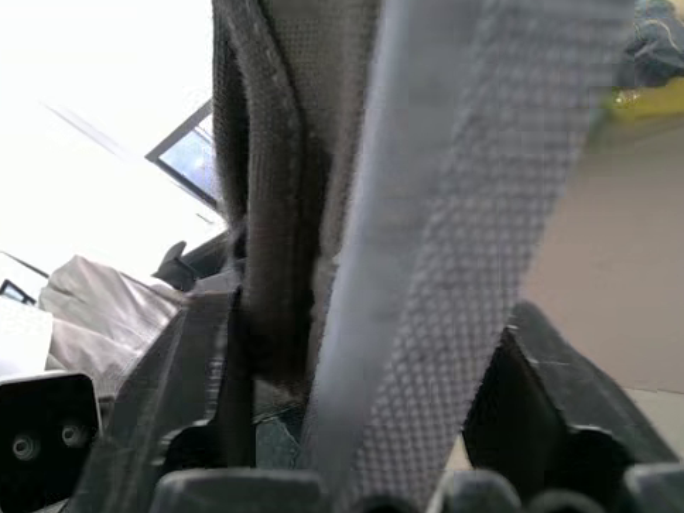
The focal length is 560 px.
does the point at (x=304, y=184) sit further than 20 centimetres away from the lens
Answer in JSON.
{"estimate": false}

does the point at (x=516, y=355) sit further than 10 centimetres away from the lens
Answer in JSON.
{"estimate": false}

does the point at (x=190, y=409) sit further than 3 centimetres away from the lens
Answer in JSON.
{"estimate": true}

